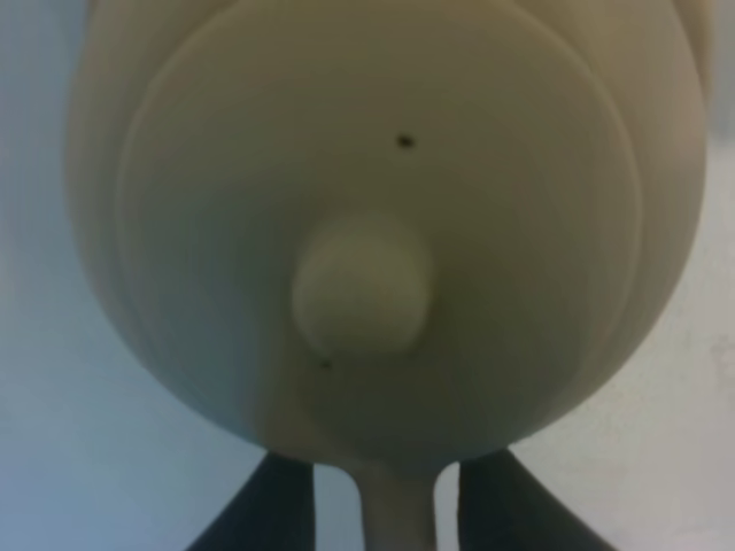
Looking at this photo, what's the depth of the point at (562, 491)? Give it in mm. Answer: 184 mm
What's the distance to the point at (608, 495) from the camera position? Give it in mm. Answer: 183 mm
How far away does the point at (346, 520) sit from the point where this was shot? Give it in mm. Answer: 197 mm
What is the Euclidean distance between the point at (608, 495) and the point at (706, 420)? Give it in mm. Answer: 33 mm
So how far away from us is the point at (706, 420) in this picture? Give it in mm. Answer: 169 mm
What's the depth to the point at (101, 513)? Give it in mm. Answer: 210 mm
